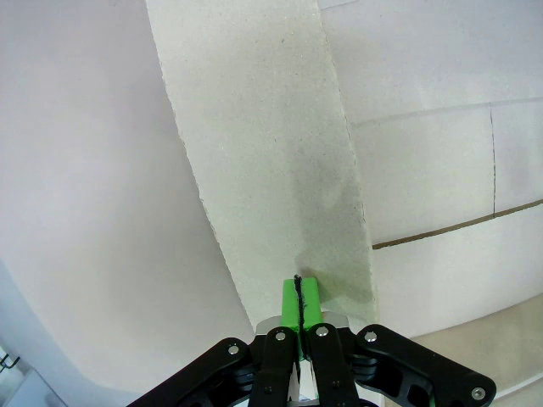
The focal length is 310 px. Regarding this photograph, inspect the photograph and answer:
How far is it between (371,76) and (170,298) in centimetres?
26.7

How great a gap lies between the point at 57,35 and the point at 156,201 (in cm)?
18.6

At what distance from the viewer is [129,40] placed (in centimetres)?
19.7

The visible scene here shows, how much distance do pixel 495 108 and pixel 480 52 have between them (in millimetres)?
44

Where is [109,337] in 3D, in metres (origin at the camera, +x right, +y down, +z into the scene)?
(-0.211, 0.169, 0.339)

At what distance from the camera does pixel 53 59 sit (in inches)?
8.16

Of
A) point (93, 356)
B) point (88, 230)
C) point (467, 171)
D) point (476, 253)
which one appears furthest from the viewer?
point (93, 356)

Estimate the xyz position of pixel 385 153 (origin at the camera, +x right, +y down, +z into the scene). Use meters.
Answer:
(0.083, -0.039, 0.208)

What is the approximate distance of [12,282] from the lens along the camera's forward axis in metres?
0.343

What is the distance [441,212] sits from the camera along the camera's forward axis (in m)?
0.219

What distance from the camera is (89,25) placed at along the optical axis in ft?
0.633

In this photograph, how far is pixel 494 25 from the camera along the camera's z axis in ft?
0.509

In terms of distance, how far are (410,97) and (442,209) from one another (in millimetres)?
91

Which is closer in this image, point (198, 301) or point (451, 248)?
point (451, 248)

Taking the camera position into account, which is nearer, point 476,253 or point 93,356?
point 476,253

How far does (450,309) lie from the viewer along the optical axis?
253 mm

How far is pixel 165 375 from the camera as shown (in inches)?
13.89

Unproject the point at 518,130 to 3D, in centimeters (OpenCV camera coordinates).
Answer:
(19.9, -6.2, 18.3)

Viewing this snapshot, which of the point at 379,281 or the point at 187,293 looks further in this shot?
the point at 187,293

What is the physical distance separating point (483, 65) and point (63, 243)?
42.9 cm

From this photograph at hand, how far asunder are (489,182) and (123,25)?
31.7 centimetres

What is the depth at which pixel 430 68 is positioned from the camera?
0.179 meters

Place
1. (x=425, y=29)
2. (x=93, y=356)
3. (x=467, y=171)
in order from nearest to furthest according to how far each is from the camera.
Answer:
(x=425, y=29) → (x=467, y=171) → (x=93, y=356)
